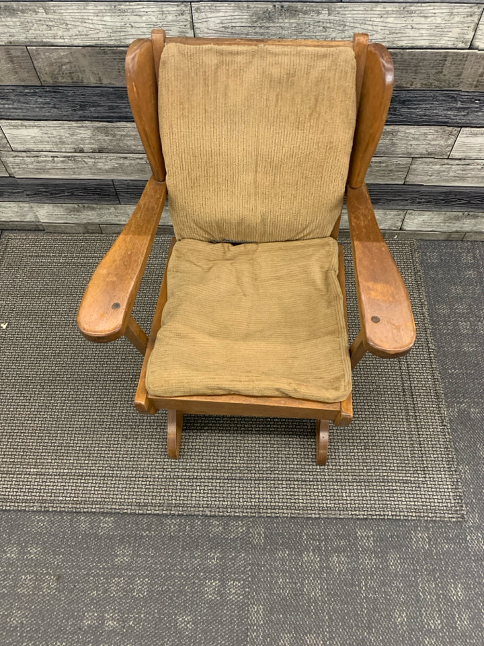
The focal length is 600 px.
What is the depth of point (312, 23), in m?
0.929
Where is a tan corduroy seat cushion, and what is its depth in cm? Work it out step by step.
Pixel: (253, 322)
Edge pixels: (160, 328), (343, 318)
Span in pixels = √((343 - 160)² + (328 - 318)²) = 183 px
Real span ≈ 27.3 cm
Depth = focal length × real span / span in pixels = 600 × 27.3 / 183 = 89.5 cm
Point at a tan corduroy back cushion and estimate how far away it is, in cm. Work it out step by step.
Pixel: (255, 138)
Edge pixels: (235, 239), (275, 44)
Span in pixels = √((275 - 235)² + (239 - 44)²) = 199 px
Real span ≈ 29.7 cm
Depth = focal length × real span / span in pixels = 600 × 29.7 / 199 = 89.5 cm
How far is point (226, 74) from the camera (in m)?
0.857
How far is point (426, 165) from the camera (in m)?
1.142
